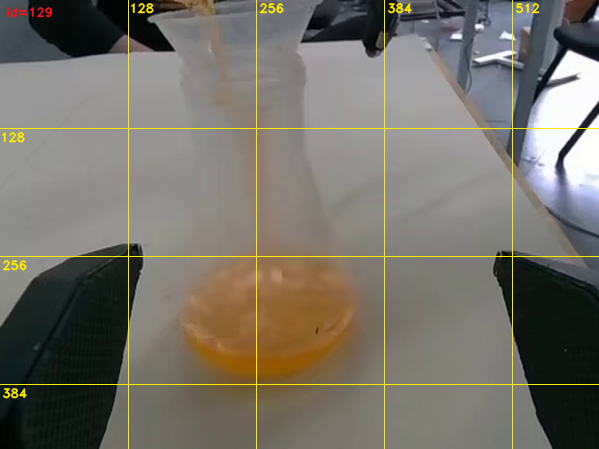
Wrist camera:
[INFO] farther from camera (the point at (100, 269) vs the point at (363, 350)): The point at (363, 350).
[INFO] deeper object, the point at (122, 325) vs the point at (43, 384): The point at (122, 325).
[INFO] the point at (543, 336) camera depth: 9 cm.
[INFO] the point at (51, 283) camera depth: 7 cm.
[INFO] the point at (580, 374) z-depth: 8 cm.
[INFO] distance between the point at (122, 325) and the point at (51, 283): 2 cm.
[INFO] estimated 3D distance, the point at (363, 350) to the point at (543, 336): 17 cm.
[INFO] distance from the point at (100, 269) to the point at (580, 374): 7 cm.
